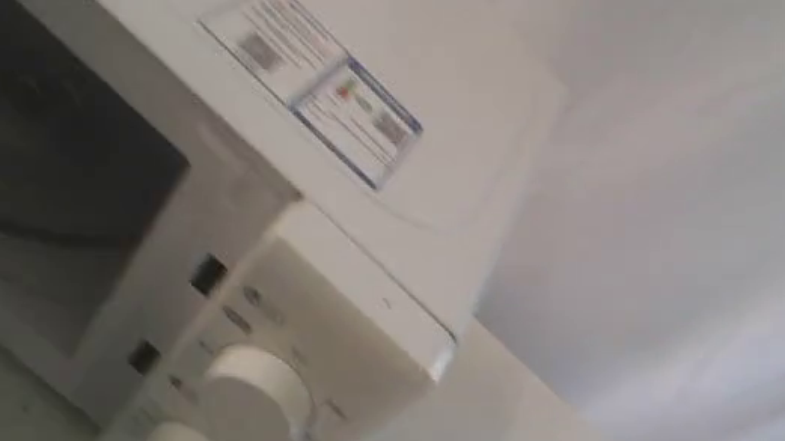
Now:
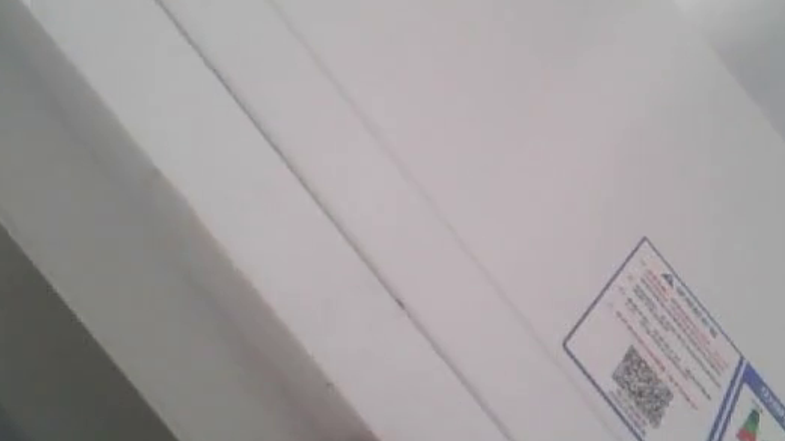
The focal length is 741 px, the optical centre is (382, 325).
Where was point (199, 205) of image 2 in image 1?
out of view
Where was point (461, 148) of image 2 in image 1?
out of view
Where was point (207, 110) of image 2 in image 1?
out of view
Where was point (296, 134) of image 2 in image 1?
out of view
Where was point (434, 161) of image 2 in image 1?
out of view
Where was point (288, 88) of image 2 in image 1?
out of view
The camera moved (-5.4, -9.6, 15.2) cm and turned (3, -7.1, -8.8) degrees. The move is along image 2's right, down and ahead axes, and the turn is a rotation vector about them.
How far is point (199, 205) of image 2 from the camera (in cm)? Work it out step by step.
Match in image 1: out of view, so can't triangulate
Estimated depth: about 11.9 cm
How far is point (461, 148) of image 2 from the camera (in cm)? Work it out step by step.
Match in image 1: out of view, so can't triangulate
Estimated depth: about 16.5 cm
